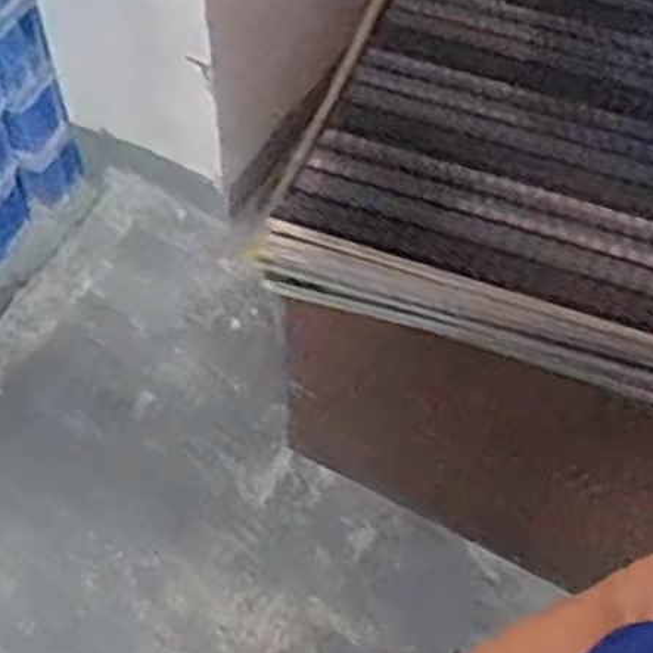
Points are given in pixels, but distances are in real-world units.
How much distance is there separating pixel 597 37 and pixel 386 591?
3.202 ft

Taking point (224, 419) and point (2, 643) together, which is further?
point (224, 419)

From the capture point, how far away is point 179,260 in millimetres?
1825

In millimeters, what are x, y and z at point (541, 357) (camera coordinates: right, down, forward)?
(153, 22, 661)

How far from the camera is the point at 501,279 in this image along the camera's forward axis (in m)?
0.651

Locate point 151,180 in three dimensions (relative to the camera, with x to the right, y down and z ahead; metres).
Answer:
(-0.356, -0.297, 1.879)

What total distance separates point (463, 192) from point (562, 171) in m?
0.084

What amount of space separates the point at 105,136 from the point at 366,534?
91.7 centimetres

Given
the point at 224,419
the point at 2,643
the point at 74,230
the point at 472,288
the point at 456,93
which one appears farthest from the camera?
the point at 74,230

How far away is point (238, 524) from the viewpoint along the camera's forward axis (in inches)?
60.18

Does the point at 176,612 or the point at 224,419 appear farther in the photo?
the point at 224,419

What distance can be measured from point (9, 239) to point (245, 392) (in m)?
0.617

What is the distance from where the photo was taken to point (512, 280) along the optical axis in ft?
2.129

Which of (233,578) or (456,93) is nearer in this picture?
(456,93)

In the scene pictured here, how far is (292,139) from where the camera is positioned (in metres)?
1.740

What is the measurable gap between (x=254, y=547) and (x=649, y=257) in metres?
1.002

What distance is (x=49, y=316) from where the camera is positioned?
1.751 metres

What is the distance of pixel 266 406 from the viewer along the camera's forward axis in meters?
1.634

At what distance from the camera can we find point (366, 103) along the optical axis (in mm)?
754

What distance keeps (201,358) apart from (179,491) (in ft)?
0.852

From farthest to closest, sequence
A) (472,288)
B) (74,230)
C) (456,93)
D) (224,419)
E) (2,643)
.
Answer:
(74,230), (224,419), (2,643), (456,93), (472,288)

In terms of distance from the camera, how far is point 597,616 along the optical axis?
47.7 cm

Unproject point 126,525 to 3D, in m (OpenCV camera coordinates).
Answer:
(-0.326, 0.323, 1.532)
